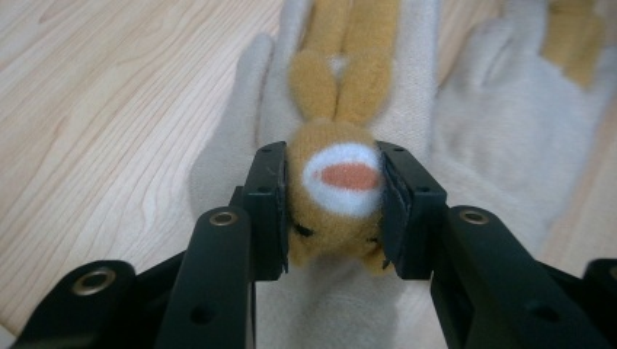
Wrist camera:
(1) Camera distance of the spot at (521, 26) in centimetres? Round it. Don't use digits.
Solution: Nineteen centimetres
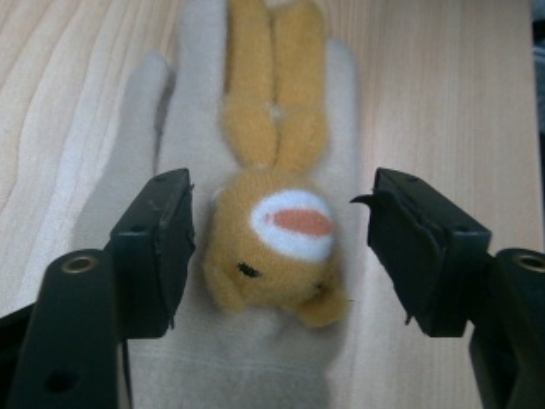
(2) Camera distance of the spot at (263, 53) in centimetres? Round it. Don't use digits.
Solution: Fourteen centimetres
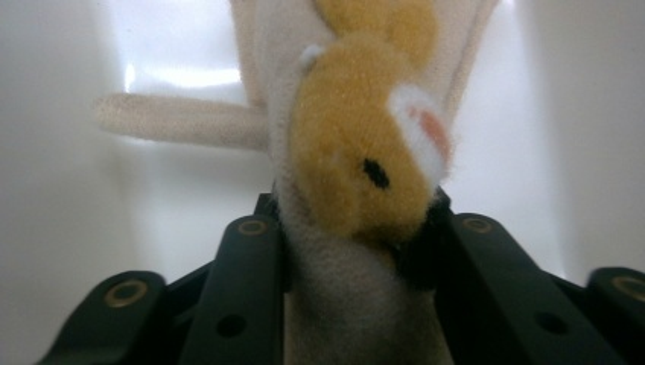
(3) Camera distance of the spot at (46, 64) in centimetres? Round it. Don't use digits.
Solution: Twelve centimetres
